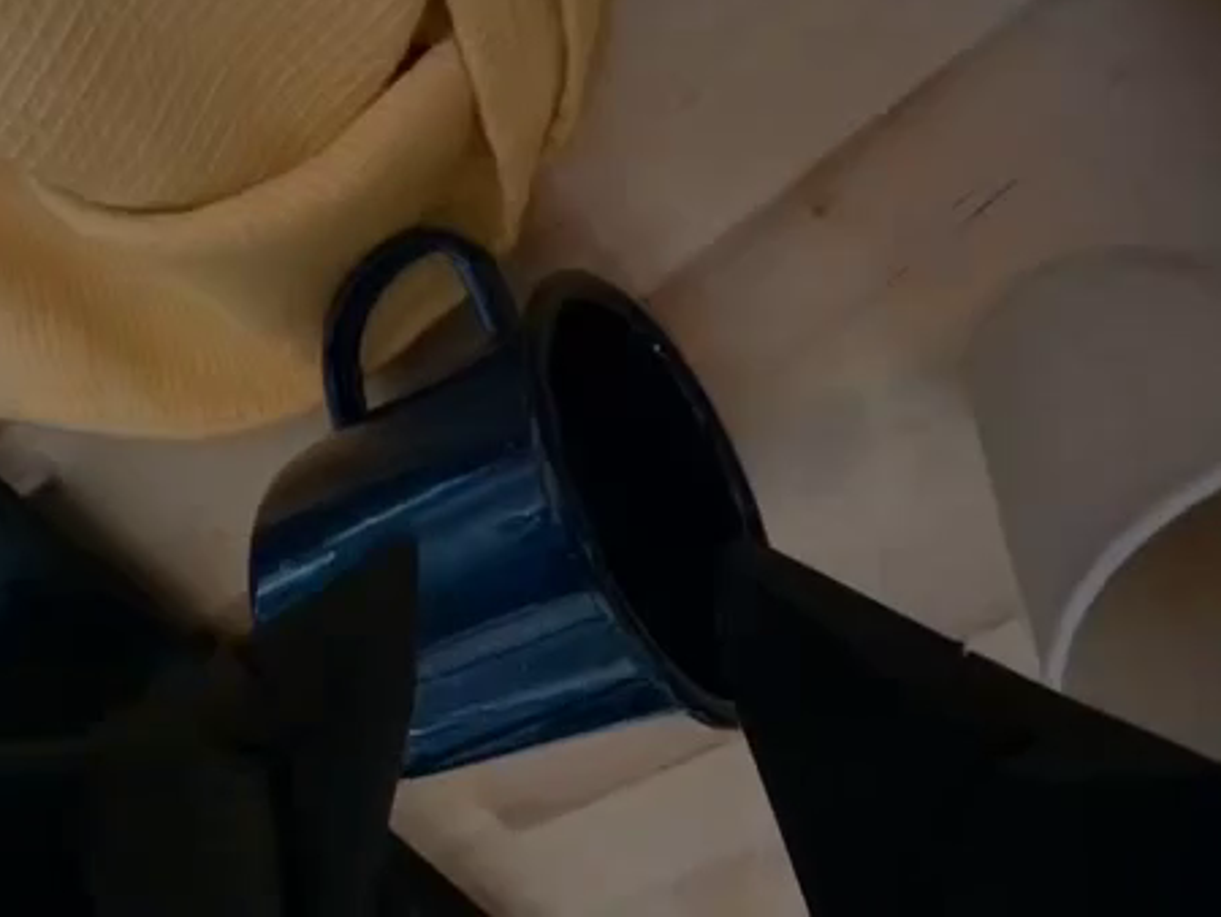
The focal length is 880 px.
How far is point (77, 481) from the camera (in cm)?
29.4
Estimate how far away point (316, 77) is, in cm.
17.7
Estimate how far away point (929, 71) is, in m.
0.188
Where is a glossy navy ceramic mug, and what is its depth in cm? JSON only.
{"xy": [554, 473], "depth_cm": 15.4}
